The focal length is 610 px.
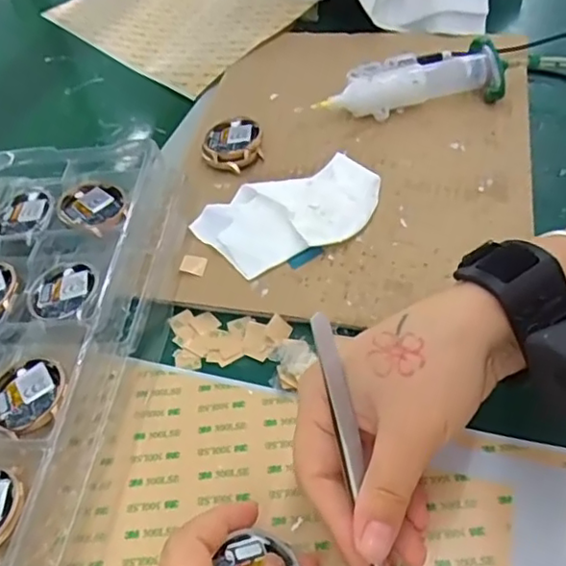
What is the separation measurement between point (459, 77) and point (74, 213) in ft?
0.98

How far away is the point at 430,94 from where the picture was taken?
1.535 ft

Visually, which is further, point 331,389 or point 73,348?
point 73,348

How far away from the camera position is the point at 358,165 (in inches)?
16.95

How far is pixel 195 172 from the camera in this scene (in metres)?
0.45

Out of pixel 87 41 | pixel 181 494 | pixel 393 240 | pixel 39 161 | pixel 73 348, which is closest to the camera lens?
pixel 181 494

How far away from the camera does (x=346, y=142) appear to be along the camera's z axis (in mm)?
459

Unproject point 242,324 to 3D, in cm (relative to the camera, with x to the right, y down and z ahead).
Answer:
(-2.5, 2.5, 37.1)

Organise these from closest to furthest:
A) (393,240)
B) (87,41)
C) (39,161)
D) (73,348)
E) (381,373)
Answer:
(381,373), (73,348), (393,240), (39,161), (87,41)

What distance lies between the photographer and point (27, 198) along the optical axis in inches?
16.76

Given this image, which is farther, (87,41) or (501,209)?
(87,41)

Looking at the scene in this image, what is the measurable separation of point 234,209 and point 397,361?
194mm

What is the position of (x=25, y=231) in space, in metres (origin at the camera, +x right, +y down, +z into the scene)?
(-0.173, -0.035, 0.405)

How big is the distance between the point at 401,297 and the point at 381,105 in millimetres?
181

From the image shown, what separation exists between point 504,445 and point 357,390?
0.10 metres

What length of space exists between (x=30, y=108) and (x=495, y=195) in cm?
45.3

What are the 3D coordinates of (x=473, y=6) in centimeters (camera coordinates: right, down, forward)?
(16.5, -24.0, 53.8)

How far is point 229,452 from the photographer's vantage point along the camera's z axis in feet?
1.03

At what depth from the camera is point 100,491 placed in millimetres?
307

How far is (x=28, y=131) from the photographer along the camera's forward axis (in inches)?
22.99

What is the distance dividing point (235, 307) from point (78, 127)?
0.29 m

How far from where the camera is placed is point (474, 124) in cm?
46.4

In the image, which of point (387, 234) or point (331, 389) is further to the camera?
point (387, 234)
